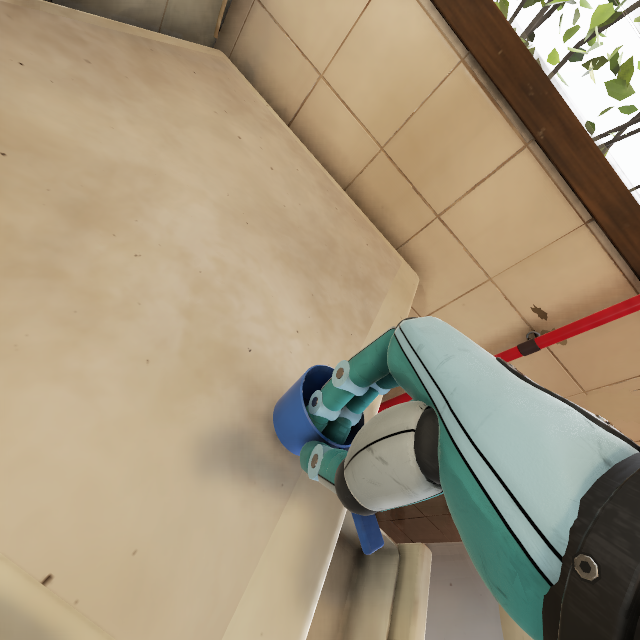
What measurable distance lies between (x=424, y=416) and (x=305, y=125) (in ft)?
1.937

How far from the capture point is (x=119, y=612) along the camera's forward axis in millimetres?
134

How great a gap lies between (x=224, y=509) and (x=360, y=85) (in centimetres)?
58.3

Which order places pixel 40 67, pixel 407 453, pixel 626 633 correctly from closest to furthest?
pixel 626 633 < pixel 407 453 < pixel 40 67

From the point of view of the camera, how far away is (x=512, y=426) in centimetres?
7.0

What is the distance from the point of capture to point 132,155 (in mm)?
270

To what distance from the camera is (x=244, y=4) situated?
0.490m

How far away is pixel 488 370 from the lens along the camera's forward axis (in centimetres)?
9.2

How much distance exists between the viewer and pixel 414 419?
93 mm

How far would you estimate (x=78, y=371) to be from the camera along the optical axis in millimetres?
168

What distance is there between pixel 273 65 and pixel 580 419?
0.651 m

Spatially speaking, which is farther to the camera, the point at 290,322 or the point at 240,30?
the point at 240,30

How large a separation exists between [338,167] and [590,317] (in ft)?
1.596

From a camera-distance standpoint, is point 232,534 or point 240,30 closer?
point 232,534

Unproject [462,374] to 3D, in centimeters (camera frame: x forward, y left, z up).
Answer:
(9.2, -4.3, -1.6)

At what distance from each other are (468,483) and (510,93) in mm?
538

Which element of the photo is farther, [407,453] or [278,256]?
[278,256]

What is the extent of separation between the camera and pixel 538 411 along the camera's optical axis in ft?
0.234

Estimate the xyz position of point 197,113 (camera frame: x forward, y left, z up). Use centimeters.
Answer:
(36.8, 14.7, 24.7)

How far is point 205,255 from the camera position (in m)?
0.266

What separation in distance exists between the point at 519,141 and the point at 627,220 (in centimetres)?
18.9

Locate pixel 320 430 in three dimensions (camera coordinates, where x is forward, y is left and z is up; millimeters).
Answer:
(181, 0, -65)

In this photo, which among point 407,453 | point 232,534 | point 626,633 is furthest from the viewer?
point 232,534
